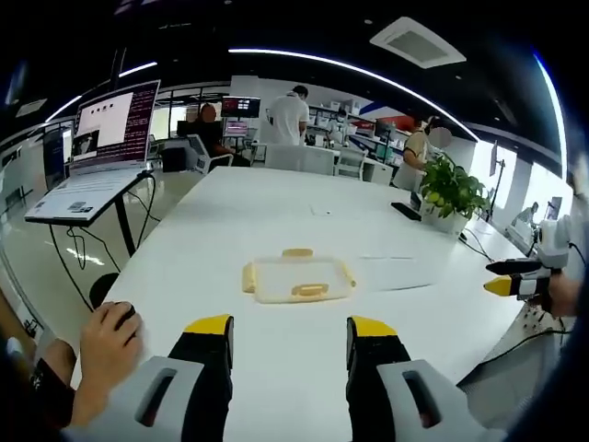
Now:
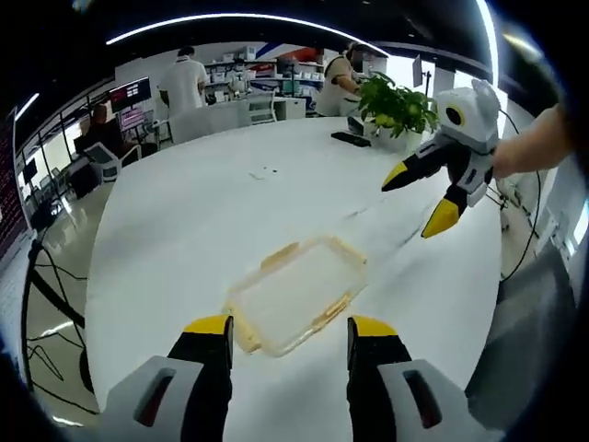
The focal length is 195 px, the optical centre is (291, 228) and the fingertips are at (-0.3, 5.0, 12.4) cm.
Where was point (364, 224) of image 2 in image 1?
[372, 266]
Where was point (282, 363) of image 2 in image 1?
[260, 306]
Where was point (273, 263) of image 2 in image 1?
[290, 257]
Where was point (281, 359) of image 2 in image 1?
[263, 305]
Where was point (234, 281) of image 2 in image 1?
[259, 256]
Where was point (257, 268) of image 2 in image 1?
[278, 255]
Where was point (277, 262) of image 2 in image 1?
[293, 257]
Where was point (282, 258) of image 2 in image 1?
[298, 256]
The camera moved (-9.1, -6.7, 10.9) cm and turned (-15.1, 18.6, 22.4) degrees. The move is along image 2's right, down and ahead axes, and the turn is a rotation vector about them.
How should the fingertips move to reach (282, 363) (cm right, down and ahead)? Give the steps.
In image 1: (260, 306)
Lens distortion: too large to triangulate
Estimated depth ≈ 16.9 cm
Right of the camera ≈ -1.0 cm
Down from the camera ≈ 14.2 cm
From the fingertips = (right, down, depth) − fingertips = (-1.0, 14.2, 16.9) − (-0.3, 5.0, 12.4) = (-0.7, 9.2, 4.5) cm
Between the fingers? no
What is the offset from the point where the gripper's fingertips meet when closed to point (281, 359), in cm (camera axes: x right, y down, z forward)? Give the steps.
In image 1: (263, 305)
Lens distortion: too large to triangulate
Estimated depth ≈ 17.2 cm
Right of the camera ≈ -1.1 cm
Down from the camera ≈ 13.9 cm
From the fingertips = (right, down, depth) − fingertips = (-1.1, 13.9, 17.2) − (-0.3, 5.0, 12.4) = (-0.8, 8.9, 4.8) cm
Between the fingers? no
